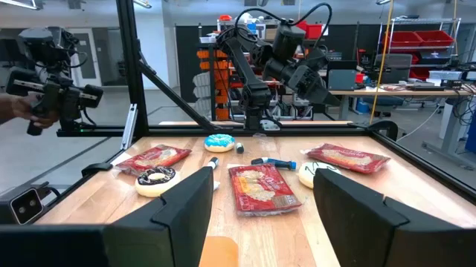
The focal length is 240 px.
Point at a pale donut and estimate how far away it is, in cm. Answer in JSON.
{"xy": [308, 167], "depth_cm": 47.9}
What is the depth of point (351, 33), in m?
4.479
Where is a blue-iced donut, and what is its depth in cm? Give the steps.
Position in the image: (219, 142)
Endpoints: (204, 143), (234, 143)
Size in pixels = 234 − 204 = 30 px
Real size ≈ 7.9 cm
Distance from the camera = focal length × real size ÷ size in pixels = 240 × 7.9 ÷ 30 = 63.2 cm
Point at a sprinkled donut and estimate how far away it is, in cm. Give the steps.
Position in the image: (159, 178)
Endpoints: (138, 193), (173, 169)
Size in pixels = √((173 − 138)² + (193 − 169)²) = 42 px
Real size ≈ 7.8 cm
Distance from the camera = focal length × real size ÷ size in pixels = 240 × 7.8 ÷ 42 = 44.6 cm
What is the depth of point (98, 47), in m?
4.776
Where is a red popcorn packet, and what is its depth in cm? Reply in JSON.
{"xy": [364, 162], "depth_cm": 53.8}
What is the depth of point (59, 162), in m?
2.584
